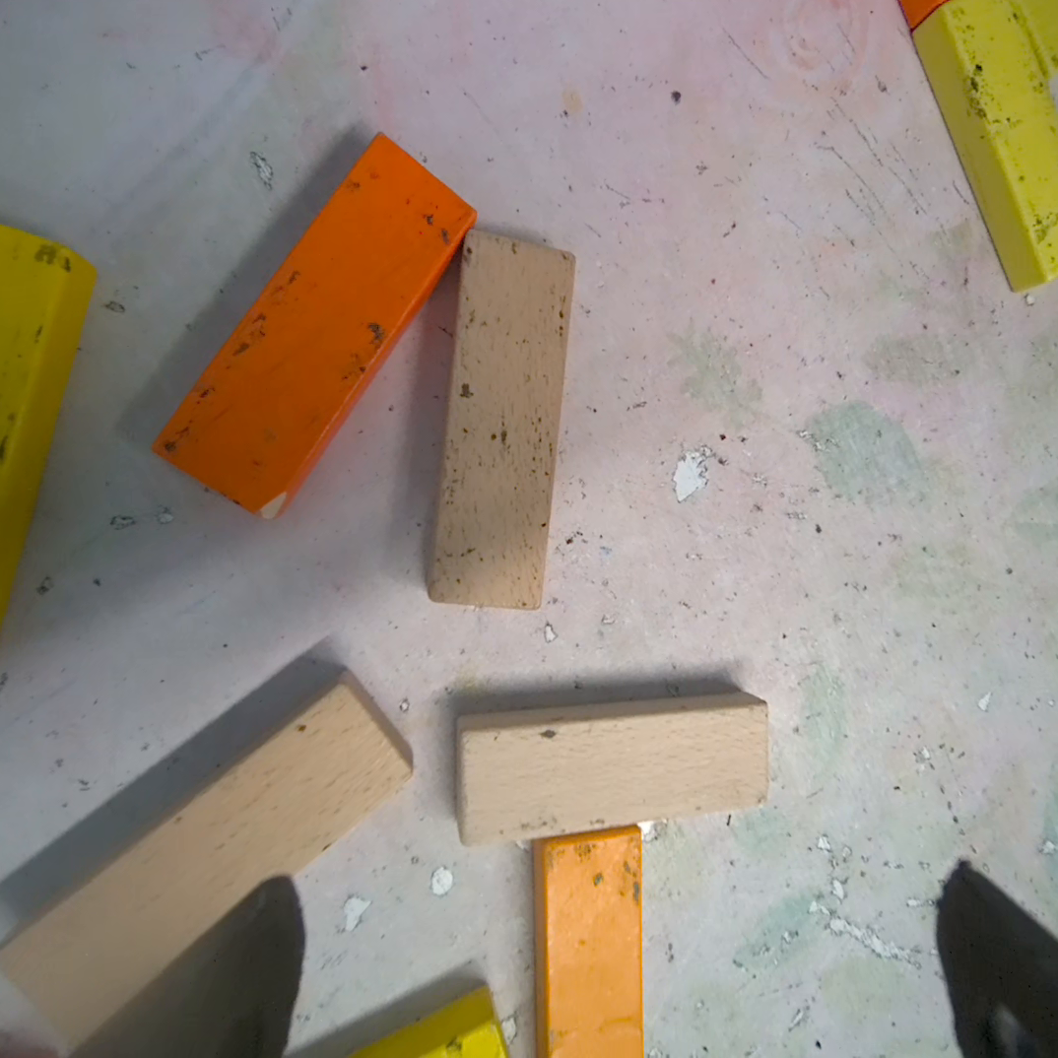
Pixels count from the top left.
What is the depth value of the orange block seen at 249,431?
About 15.3cm.
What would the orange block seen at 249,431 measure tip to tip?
About 8.6cm.
